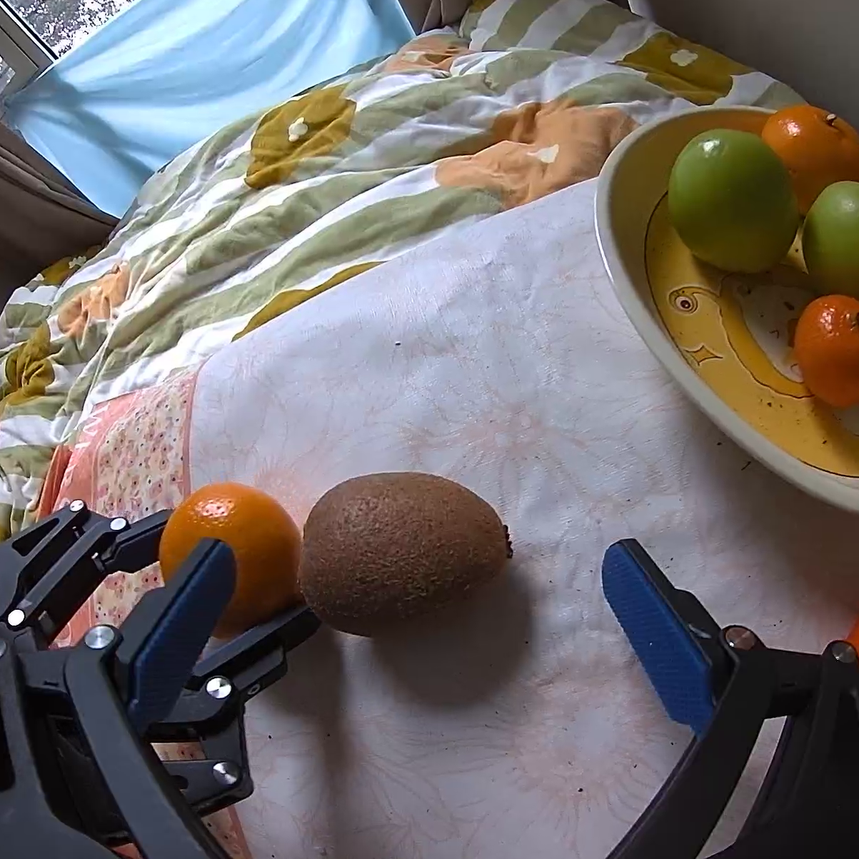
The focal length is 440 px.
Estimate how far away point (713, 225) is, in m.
0.11
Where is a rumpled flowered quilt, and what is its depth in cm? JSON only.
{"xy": [273, 216], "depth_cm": 58.5}
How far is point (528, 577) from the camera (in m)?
0.13
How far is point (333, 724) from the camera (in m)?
0.13
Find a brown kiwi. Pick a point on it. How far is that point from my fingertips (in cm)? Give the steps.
Where the fingertips would meet: at (419, 540), depth ≈ 12.9 cm
Brown kiwi: at (405, 552), depth ≈ 10.8 cm
Ahead = object depth - fingertip depth = 10.8 - 12.9 = -2.1 cm
Right of the fingertips ≈ -0.4 cm
Down from the fingertips ≈ -0.3 cm
Total distance = √(ahead² + right² + down²) = √((-2.1)² + (-0.4)² + (-0.3)²) = 2.2 cm
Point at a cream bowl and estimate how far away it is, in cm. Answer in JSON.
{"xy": [630, 273], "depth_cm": 12.3}
